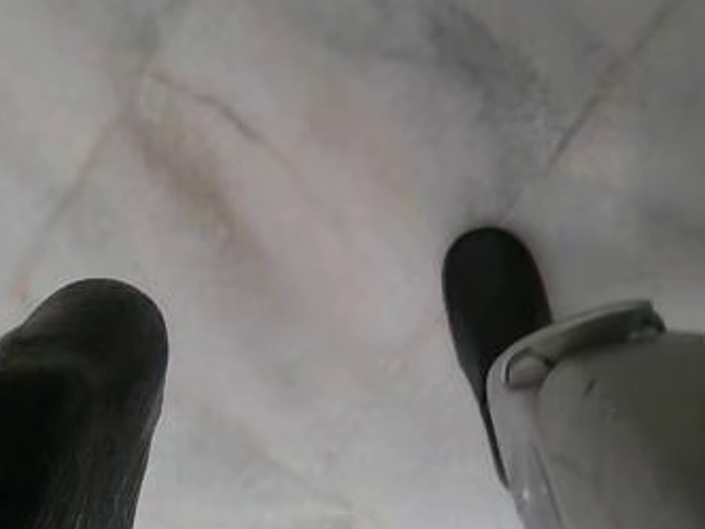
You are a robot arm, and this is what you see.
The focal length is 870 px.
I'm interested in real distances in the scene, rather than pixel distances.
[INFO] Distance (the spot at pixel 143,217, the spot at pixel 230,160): 7 cm.
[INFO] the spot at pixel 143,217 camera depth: 60 cm.
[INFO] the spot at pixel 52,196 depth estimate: 61 cm.
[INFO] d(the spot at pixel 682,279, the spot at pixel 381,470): 24 cm.
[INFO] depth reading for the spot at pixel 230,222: 60 cm.
